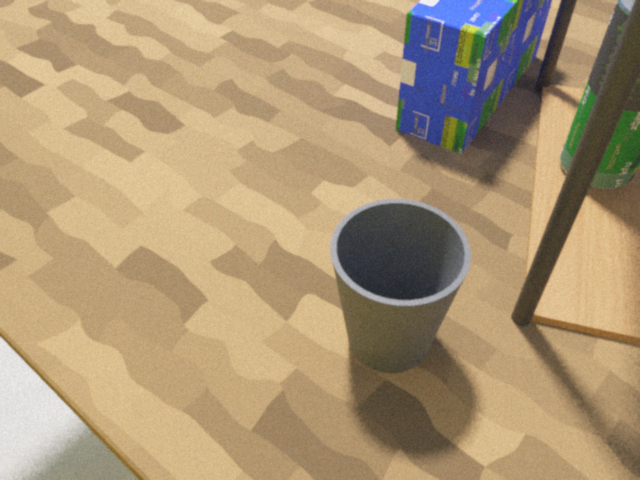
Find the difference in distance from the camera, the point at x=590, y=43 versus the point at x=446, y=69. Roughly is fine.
About 0.15 m further away.

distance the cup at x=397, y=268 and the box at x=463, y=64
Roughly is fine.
Just about 0.16 m.

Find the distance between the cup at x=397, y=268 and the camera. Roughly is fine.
About 0.36 m from the camera.

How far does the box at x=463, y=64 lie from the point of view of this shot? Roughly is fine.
Depth: 0.42 m.

